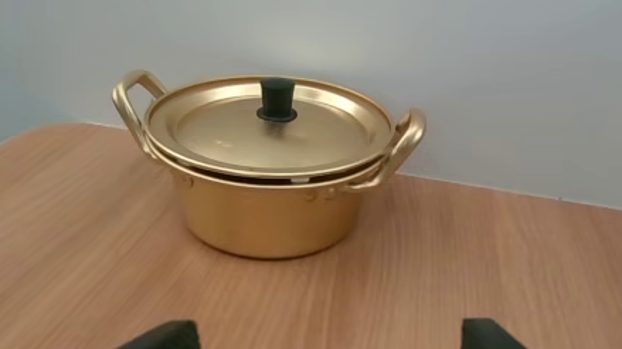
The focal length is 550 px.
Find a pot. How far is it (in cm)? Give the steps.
Pixel: (275, 161)
Endpoints: (262, 257), (270, 79)
Apparent span = √((270 - 262)² + (257 - 79)²) = 178 px
Actual span ≈ 11.7 cm
Depth = focal length · actual span / apparent span = 550 · 11.7 / 178 = 36.2 cm
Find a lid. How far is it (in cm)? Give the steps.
Pixel: (254, 126)
Endpoints: (148, 127), (393, 127)
Apparent span = 393 - 148 = 245 px
Actual span ≈ 16.1 cm
Depth = focal length · actual span / apparent span = 550 · 16.1 / 245 = 36.1 cm
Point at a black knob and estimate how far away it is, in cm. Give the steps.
Pixel: (275, 108)
Endpoints: (276, 78), (276, 121)
Apparent span = 121 - 78 = 43 px
Actual span ≈ 2.8 cm
Depth = focal length · actual span / apparent span = 550 · 2.8 / 43 = 35.8 cm
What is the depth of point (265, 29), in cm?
44.4
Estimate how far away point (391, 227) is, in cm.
41.9
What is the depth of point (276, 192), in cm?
31.8
